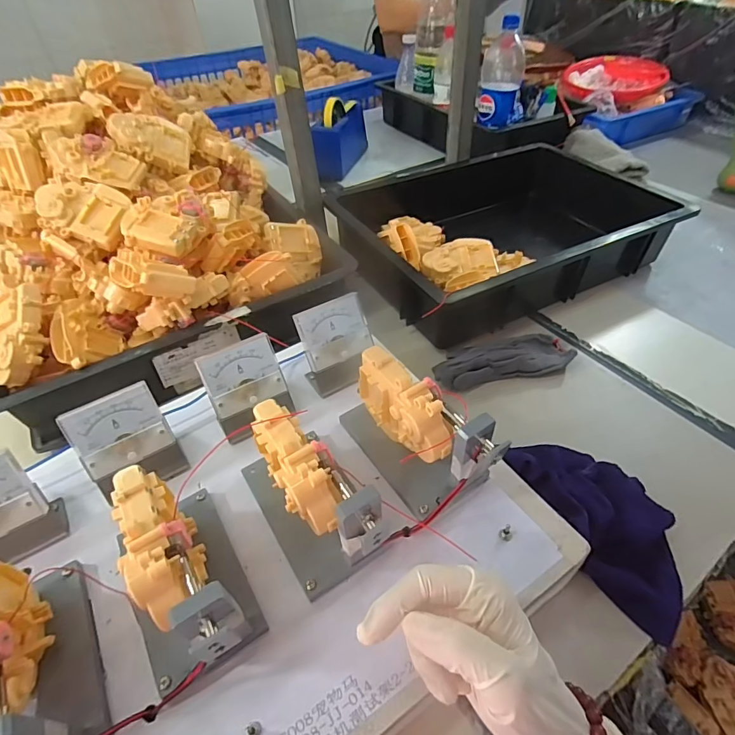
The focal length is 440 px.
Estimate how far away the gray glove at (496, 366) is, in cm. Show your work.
Opposite edges: (433, 377), (576, 350)
Actual span: about 17.2 cm
Apparent span = sqrt((576 - 433)^2 + (377 - 350)^2) = 146 px
Depth = focal length * actual span / apparent span = 440 * 17.2 / 146 = 51.8 cm
